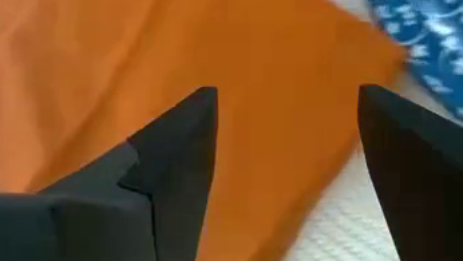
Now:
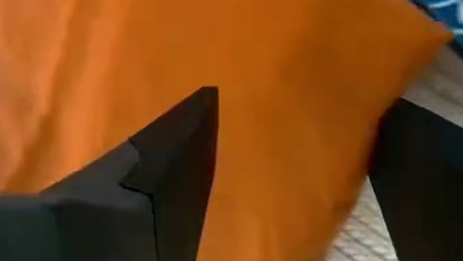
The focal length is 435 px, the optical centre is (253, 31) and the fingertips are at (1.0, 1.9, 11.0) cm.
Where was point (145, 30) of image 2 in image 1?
[200, 40]
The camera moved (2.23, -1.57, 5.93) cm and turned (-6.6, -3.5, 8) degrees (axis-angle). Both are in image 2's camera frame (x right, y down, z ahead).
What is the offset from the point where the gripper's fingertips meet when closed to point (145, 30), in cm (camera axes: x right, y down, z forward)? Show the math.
In image 1: (200, 40)
Lens distortion: small
With the camera's turn undone = (200, 40) rotated by (6.6, 3.5, -8) degrees = (225, -5)
Shift in x = 225 - 145 = 80 px
Pixels from centre = 225 - 253 = -28 px
Depth = (focal length · move right - pixels from centre · move ahead) / shift = (435 · 2.23 - (-28) · 5.93) / 80 = (970.05 - (-166.04)) / 80 = 1136.09 / 80 = 14.2 cm
Right of the camera = (x - centre x) · depth / focal length = (145 - 253) · 14.2 / 435 = -3.5 cm
Down from the camera = (y - centre y) · depth / focal length = (30 - 31) · 14.2 / 435 = 0.0 cm
From the fingertips = (right, down, depth) - fingertips = (-3.5, 0.0, 14.2) - (1.0, 1.9, 11.0) = (-4.5, -1.9, 3.2) cm
Between the fingers? no
